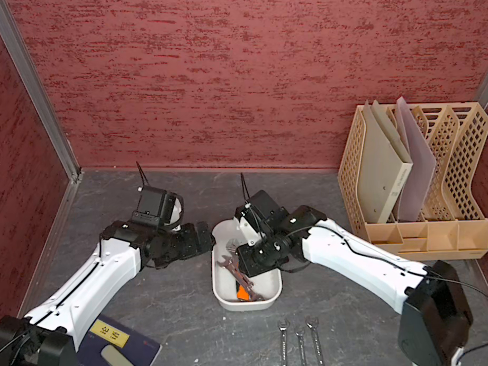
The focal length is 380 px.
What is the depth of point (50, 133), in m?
1.115
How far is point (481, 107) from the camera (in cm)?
102.1
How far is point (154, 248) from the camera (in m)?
0.637
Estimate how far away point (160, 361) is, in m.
0.857
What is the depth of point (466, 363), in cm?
86.5
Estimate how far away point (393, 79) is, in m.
1.021
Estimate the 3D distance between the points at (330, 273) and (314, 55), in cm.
55.5
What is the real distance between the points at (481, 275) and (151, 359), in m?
0.901
